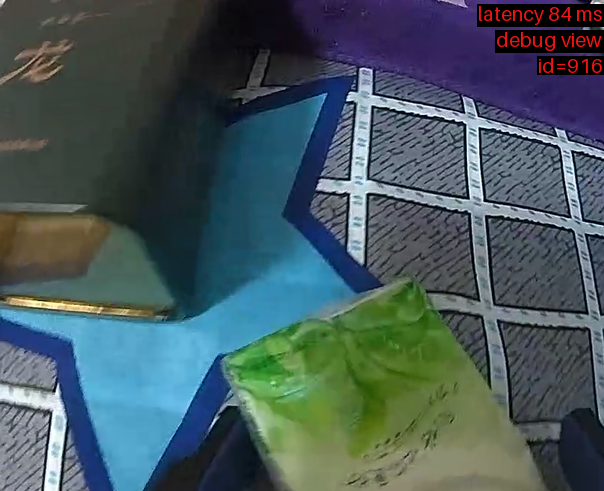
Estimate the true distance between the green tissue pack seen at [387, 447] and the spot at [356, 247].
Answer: That's roughly 6.6 centimeters.
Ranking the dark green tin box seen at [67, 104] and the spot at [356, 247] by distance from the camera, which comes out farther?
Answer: It would be the spot at [356, 247].
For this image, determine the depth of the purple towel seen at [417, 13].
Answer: The depth is 15.4 centimeters.
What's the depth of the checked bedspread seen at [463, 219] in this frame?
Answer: 15.2 centimeters or so.
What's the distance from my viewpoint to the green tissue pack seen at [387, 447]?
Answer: Looks like 9.5 centimeters.
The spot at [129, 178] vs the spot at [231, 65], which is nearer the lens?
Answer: The spot at [129, 178] is closest.
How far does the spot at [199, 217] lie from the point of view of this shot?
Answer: About 14.0 centimeters from the camera.
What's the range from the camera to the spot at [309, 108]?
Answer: Its depth is about 16.8 centimeters.
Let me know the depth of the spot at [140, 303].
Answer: Looks like 12.3 centimeters.
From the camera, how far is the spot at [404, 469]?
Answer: About 9.2 centimeters.
